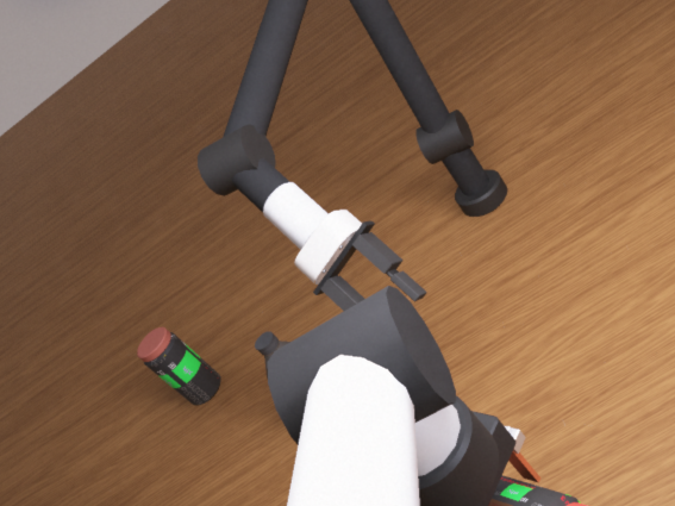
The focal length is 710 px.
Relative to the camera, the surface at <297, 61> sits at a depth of 223.7 cm.
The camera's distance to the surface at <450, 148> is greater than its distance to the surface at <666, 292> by 23.4 cm.
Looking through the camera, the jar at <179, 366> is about 116.8 cm away.
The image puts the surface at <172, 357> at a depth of 115.8 cm.
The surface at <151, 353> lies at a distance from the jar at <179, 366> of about 5.2 cm.
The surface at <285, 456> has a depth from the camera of 101.0 cm.
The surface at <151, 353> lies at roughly 114.4 cm from the camera.
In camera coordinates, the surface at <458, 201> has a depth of 113.5 cm.
